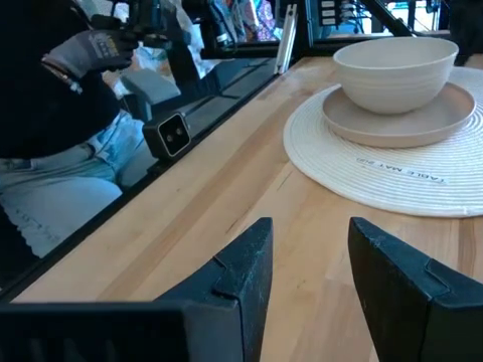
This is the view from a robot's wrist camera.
| fingertip approach distance the small white bowl located at (392, 69) | 269 millimetres. |
| pre-approach TCP alignment for the small white bowl located at (392, 69) | Right by 101 millimetres; up by 44 millimetres. |
